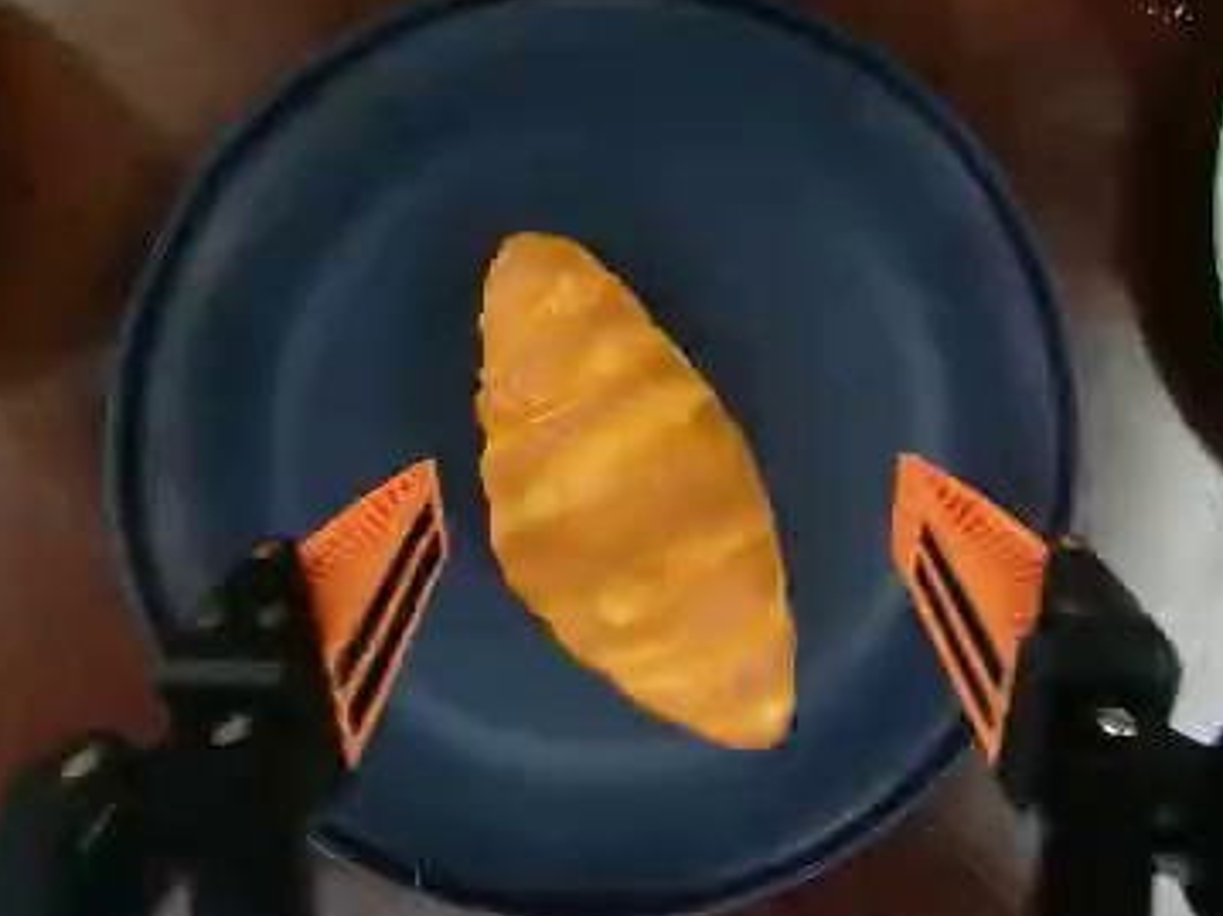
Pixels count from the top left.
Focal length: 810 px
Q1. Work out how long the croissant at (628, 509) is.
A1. 11.6 centimetres

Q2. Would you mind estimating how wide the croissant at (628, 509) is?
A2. 6.5 centimetres

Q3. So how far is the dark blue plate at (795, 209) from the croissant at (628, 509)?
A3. 9.6 centimetres

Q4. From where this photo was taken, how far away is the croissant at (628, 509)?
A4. 18.7 centimetres

